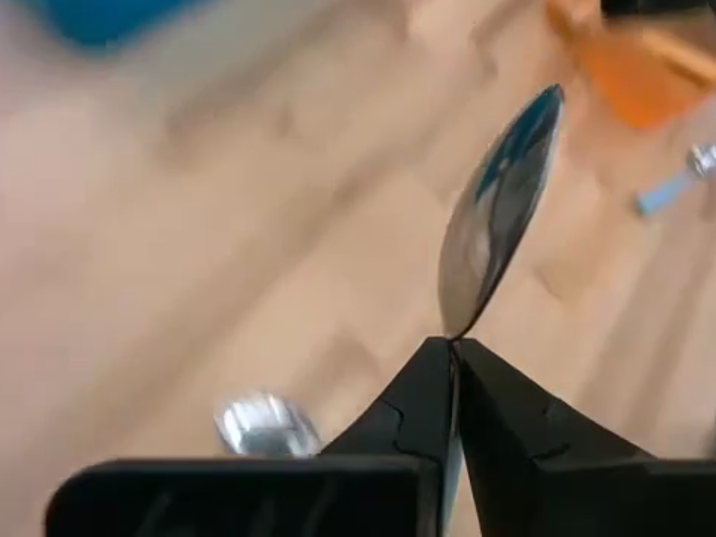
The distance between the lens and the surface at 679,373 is 39.8 cm.
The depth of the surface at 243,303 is 31.0 cm.
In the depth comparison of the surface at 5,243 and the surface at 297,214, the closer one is the surface at 5,243.
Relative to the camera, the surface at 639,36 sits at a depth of 41.5 cm.
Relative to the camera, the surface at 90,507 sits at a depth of 3.7 cm.
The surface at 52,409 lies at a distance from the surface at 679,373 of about 46.3 cm.
